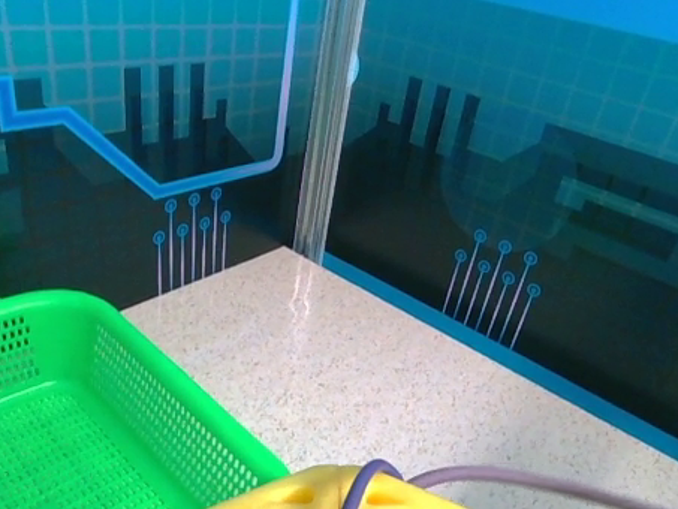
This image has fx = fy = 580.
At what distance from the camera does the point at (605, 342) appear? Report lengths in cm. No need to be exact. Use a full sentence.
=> The range from the camera to the point at (605, 342) is 71 cm.
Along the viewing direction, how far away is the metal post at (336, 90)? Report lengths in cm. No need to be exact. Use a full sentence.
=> The distance from the camera to the metal post at (336, 90) is 84 cm.
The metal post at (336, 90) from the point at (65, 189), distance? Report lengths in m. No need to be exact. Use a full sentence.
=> From the metal post at (336, 90) to the point at (65, 189) it is 0.40 m.
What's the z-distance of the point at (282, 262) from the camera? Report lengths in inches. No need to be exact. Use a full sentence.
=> Along the camera's viewing axis, the point at (282, 262) is 35 in out.
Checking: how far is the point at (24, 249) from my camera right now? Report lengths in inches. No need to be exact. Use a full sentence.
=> The distance between the lens and the point at (24, 249) is 24 in.
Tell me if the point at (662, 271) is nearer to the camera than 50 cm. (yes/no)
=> No.
